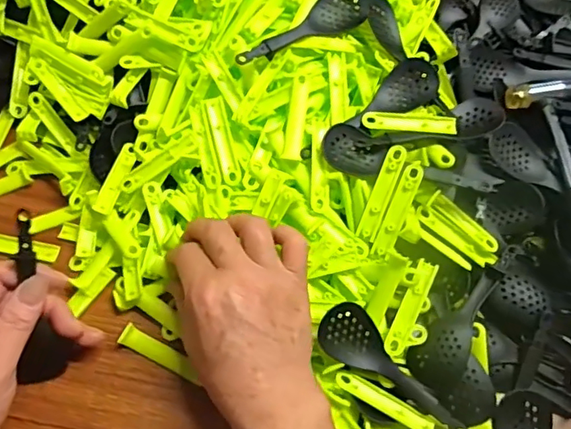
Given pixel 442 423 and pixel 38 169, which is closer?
pixel 442 423

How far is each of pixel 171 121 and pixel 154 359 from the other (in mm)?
195

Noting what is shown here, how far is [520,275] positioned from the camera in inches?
15.76

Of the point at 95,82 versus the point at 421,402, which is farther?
the point at 95,82

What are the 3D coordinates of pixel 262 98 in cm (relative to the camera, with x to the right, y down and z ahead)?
(-1.9, -9.6, 42.3)

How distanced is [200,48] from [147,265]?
0.620 feet

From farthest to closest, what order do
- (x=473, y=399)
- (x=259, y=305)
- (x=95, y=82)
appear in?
(x=95, y=82)
(x=473, y=399)
(x=259, y=305)

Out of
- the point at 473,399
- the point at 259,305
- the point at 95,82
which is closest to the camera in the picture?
the point at 259,305

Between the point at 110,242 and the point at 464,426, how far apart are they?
0.306 meters

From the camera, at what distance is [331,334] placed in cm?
37.2

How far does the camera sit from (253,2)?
0.439 m

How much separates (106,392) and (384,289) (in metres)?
0.222

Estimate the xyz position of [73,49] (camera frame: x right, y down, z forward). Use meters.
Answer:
(-0.190, -0.148, 0.460)

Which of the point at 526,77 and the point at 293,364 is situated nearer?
the point at 293,364

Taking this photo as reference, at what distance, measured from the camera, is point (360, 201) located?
40.2 centimetres

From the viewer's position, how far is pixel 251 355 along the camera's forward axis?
1.068ft

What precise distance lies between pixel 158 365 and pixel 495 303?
0.262m

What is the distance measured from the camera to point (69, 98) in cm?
45.2

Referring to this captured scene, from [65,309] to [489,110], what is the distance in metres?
0.367

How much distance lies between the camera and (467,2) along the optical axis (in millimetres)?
484

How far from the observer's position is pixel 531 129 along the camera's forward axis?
0.459m

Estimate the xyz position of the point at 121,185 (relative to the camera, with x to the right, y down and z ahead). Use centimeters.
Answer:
(-13.7, -2.4, 42.8)

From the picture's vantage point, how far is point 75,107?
0.447m
